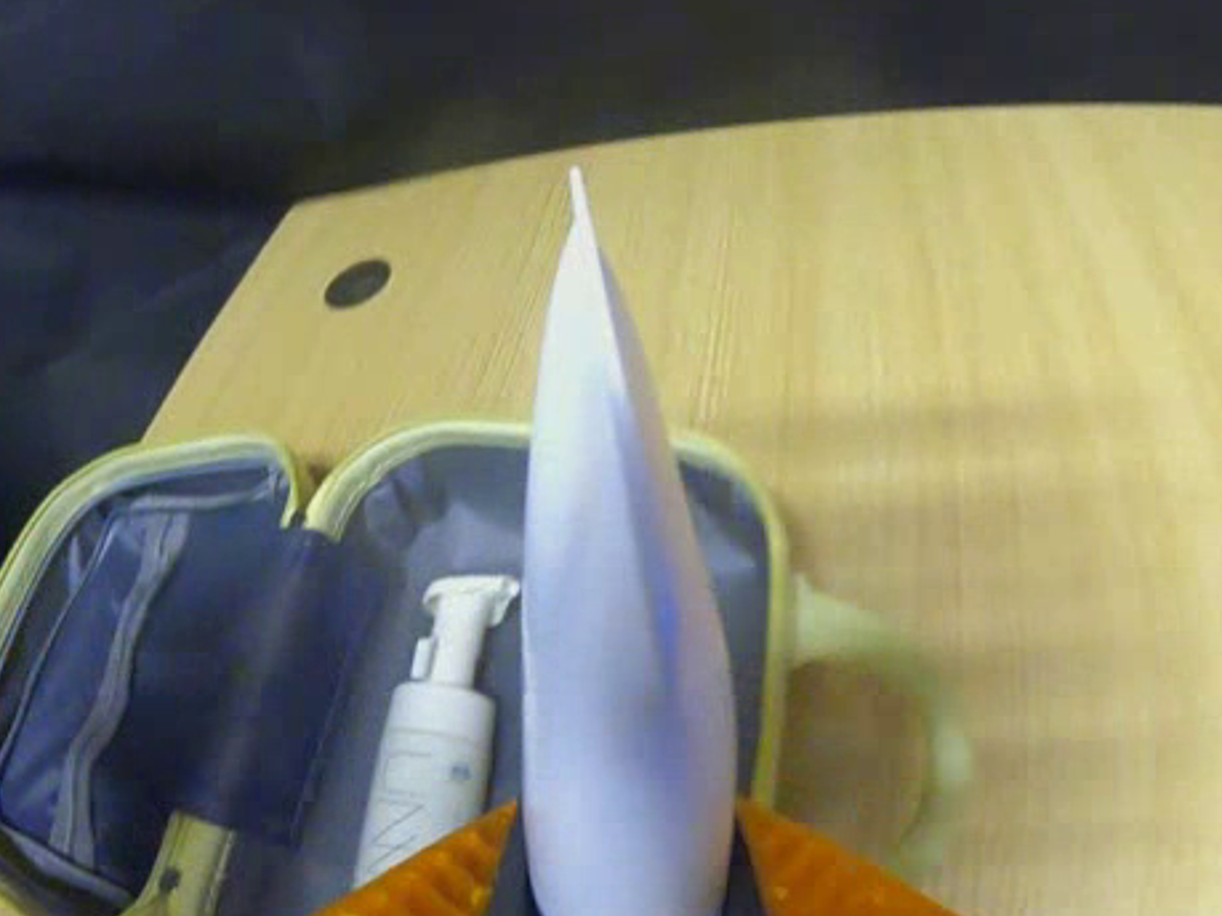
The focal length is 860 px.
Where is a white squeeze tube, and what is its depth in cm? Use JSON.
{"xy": [618, 608], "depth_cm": 10.2}
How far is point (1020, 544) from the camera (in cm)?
35.0
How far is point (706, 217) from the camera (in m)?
0.546
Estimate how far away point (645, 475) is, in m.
0.106
